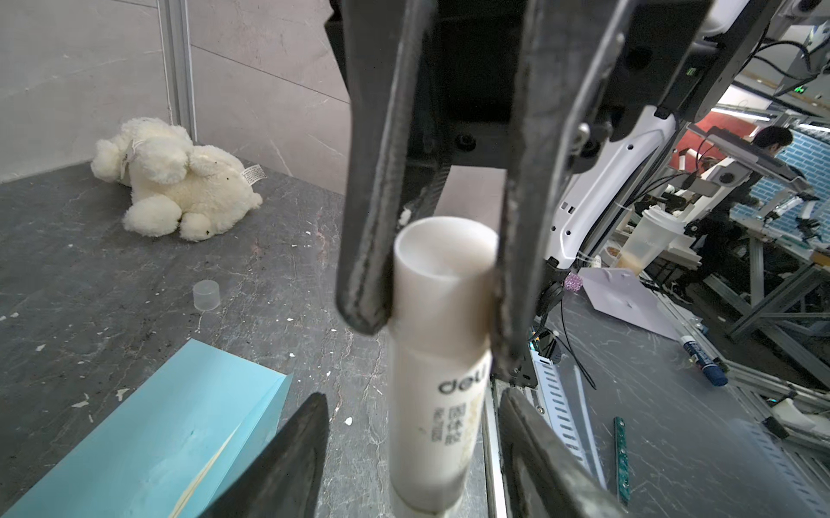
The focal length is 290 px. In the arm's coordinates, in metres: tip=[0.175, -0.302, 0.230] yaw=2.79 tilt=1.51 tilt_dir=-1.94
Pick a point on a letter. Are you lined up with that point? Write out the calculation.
Letter: at (208, 471)
Spot straight below the gripper: (412, 412)
Error right in the image ≈ -0.116 m
Error up in the image ≈ 0.062 m, ignoring height (the point only appears below the landing spot because of the viewpoint)
Image right, in the arm's axes = (cos(yaw), sin(yaw)) = (cos(2.79), sin(2.79)) = (-0.939, 0.344)
Image up, in the arm's axes = (-sin(yaw), cos(yaw)) = (-0.344, -0.939)
Move = error right * image right + error up * image up = -0.116 * (-0.939, 0.344) + 0.062 * (-0.344, -0.939) = (0.088, -0.098) m
Target = tip + move = (0.175, -0.302) + (0.088, -0.098) = (0.263, -0.400) m
Length of the move = sqrt(0.088^2 + (-0.098)^2) = 0.132 m
Lined up (within 0.02 m)? 0.132 >= 0.02, so no
